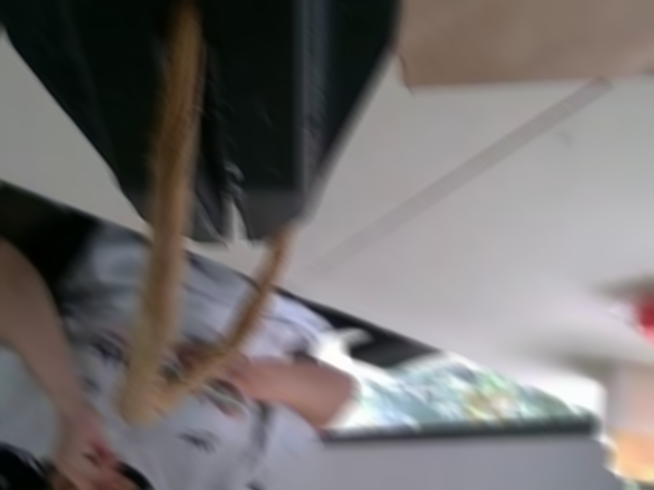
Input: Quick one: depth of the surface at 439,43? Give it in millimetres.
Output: About 378 mm
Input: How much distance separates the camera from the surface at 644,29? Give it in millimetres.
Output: About 342 mm
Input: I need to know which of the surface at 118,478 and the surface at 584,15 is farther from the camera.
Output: The surface at 118,478
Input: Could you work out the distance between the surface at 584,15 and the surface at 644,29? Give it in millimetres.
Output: About 27 mm
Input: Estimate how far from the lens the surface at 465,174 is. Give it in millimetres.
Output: About 488 mm
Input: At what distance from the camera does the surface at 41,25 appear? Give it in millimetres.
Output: About 63 mm
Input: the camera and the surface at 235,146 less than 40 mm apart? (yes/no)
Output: No
